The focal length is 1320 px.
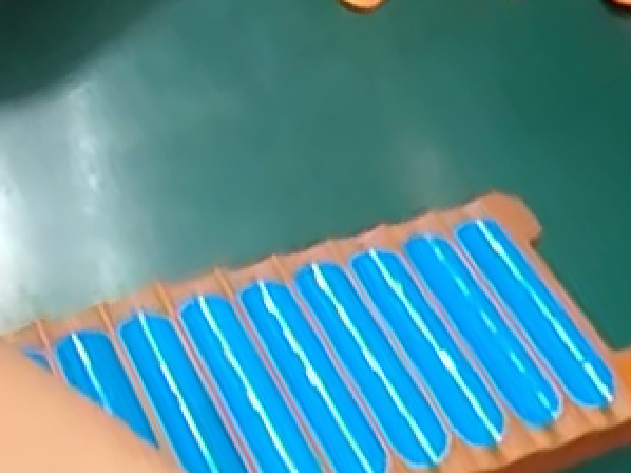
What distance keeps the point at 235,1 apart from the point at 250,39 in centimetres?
2.0

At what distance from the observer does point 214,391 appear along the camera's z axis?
33.9 centimetres

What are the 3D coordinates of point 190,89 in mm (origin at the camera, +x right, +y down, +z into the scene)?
(-39, -46, 410)

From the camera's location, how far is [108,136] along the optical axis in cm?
38.8

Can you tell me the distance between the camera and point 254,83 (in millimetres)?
414

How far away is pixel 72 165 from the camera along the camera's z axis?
37.6cm

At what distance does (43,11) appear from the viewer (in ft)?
1.37

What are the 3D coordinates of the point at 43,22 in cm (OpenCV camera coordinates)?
(-8.7, -6.8, 41.6)

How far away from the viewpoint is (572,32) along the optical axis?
1.469 ft

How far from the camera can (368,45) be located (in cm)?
42.7

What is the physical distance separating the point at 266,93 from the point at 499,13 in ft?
0.30

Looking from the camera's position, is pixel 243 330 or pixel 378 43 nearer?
pixel 243 330

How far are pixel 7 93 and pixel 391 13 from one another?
131 millimetres

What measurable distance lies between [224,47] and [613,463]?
182 mm

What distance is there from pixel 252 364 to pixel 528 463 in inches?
2.87

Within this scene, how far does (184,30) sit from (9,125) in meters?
0.08

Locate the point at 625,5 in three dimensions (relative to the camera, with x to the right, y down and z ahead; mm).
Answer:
(105, -79, 455)

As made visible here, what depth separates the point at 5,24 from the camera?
412 millimetres

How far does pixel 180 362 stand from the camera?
1.097 feet
